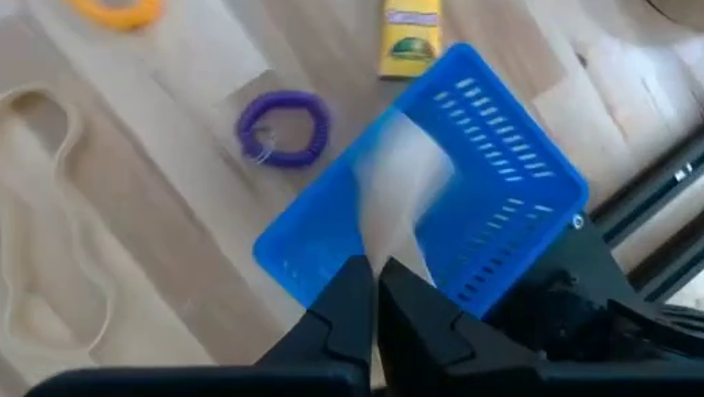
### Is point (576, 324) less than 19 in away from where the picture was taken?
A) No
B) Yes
B

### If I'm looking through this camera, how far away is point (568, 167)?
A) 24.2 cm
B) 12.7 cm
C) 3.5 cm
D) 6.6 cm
A

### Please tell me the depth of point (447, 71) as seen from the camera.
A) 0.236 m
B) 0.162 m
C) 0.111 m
A

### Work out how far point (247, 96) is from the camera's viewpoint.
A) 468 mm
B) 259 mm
B

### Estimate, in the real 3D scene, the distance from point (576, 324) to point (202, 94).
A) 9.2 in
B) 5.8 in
A

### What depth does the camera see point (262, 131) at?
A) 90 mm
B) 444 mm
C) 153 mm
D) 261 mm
D

